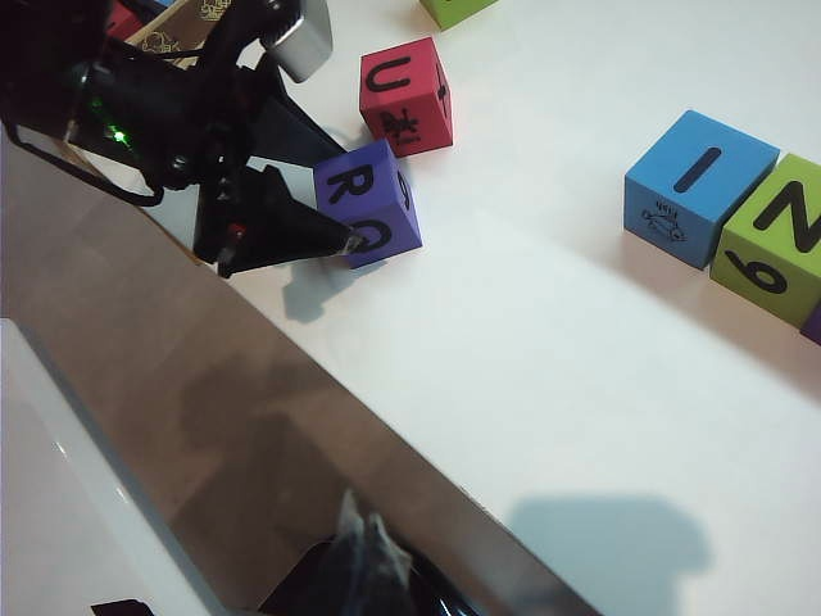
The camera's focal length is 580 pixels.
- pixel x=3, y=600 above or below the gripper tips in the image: below
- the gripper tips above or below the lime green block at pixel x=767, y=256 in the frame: below
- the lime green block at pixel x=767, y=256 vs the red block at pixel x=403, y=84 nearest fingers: lime green block
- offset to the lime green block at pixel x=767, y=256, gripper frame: 16.2 cm right, 3.7 cm down, 17.7 cm forward
